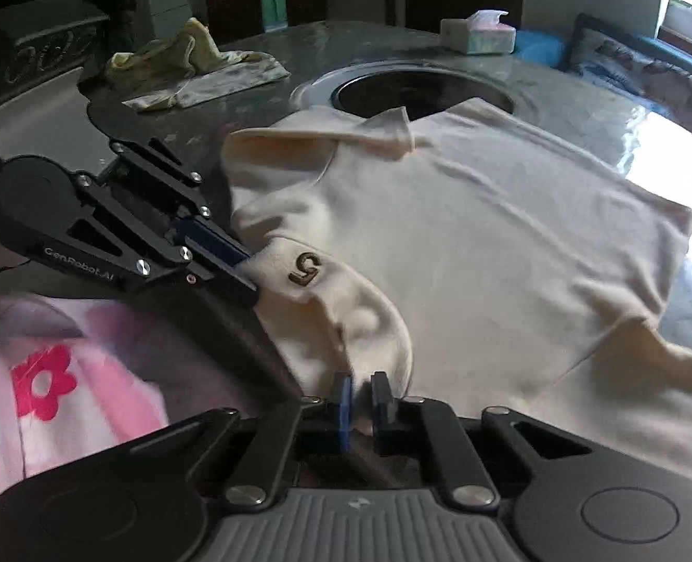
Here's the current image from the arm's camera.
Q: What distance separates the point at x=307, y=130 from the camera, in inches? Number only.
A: 12.5
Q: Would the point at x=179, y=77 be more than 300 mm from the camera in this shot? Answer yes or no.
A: yes
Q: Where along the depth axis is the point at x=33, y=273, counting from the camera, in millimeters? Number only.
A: 267
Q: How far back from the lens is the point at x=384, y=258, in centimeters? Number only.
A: 23.4
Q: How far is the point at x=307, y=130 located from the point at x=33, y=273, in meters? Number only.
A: 0.286
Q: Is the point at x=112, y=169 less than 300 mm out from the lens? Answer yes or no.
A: yes
